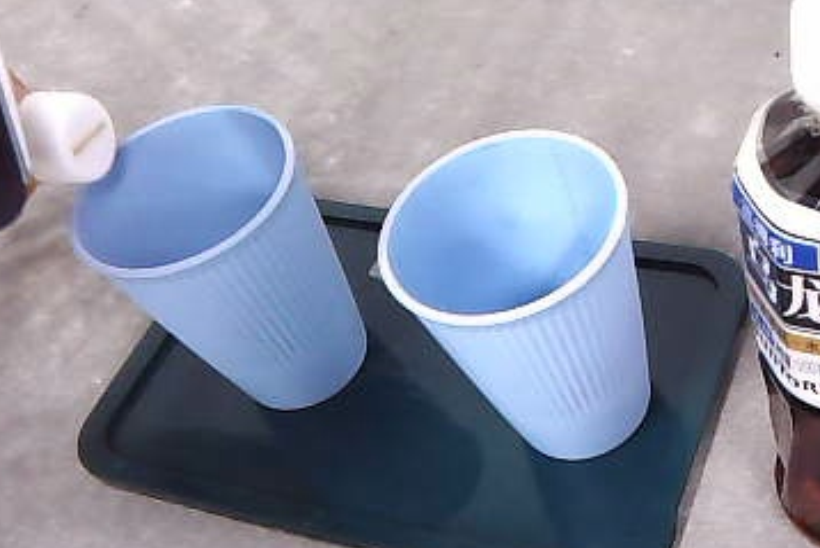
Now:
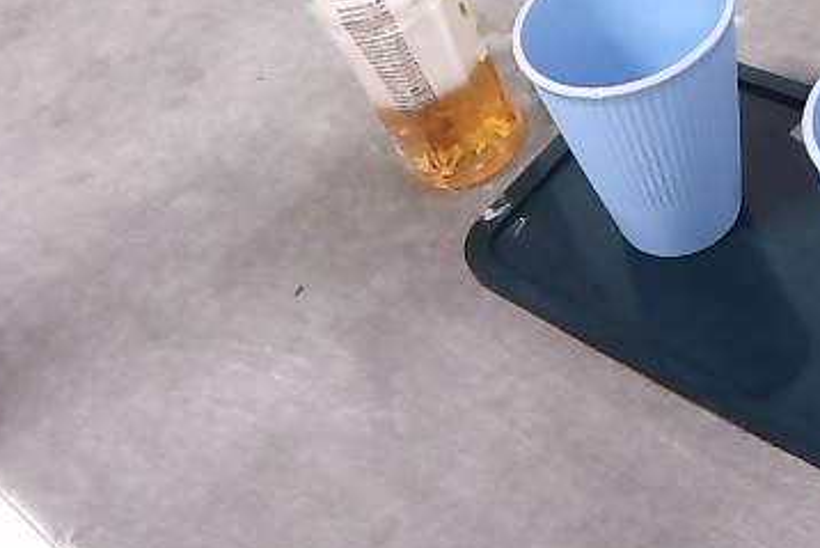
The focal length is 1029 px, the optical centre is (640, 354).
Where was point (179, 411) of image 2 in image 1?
out of view
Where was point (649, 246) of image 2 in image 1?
[281, 401]
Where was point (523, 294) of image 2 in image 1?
[154, 484]
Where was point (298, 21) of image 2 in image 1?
out of view
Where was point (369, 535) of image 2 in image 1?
out of view
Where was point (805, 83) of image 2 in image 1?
hidden
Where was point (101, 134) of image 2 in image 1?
out of view
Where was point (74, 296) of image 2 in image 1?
out of view
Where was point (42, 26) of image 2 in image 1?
out of view
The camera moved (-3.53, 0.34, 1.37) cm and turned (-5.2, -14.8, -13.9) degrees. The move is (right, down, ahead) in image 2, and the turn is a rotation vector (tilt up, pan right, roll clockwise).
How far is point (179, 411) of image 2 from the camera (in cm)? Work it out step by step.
Same point in image 1: out of view, so can't triangulate
Estimated depth ~ 47.2 cm
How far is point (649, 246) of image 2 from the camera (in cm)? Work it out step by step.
Same point in image 1: (281, 401)
Lens distortion: small
With the camera's turn undone = (281, 401) rotated by (5.2, 14.8, 13.9) degrees = (568, 256)
Parallax in x = 568 - 649 = -81 px
Pixels from centre = 568 - 640 = -72 px
Depth = (focal length * move right - pixels from centre * move ahead) / parallax = (1029 * (-3.53) - (-72) * 1.37) / (-81) = (-3632.37 - (-98.64)) / (-81) = -3533.73 / (-81) = 43.6 cm
